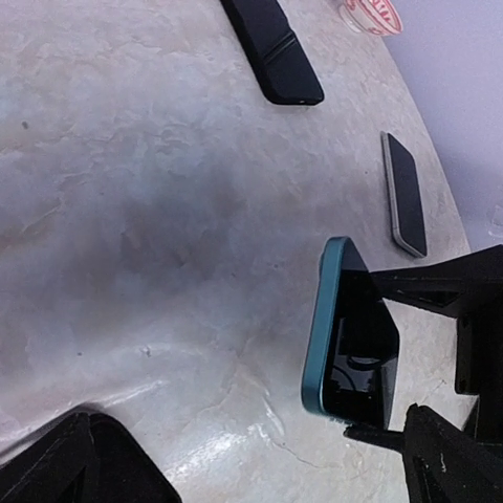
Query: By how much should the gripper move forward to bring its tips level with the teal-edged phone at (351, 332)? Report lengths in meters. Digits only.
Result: 0.049
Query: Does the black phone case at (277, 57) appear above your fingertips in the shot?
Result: yes
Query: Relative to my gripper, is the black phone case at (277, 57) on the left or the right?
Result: right
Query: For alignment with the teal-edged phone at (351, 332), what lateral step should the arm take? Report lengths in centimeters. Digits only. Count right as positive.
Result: 4.1
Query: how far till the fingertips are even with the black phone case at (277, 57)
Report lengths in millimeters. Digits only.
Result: 284
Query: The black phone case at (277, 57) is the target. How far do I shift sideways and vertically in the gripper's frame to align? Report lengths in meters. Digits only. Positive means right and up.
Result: 0.030, 0.112
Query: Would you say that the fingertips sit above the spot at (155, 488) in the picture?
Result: yes
